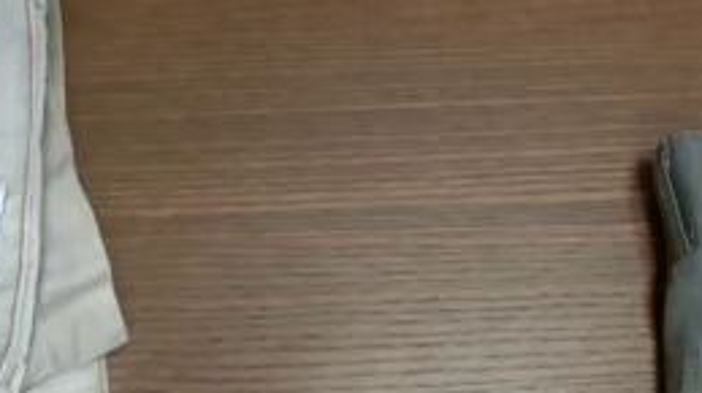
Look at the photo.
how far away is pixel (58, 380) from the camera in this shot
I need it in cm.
roughly 30.5 cm
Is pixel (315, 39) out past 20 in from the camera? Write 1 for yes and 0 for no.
0
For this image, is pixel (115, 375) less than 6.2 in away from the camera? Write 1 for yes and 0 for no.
0
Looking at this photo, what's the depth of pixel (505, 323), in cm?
roughly 33.7 cm
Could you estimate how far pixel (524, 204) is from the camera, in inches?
roughly 14.0 in
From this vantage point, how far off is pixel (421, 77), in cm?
roughly 37.4 cm
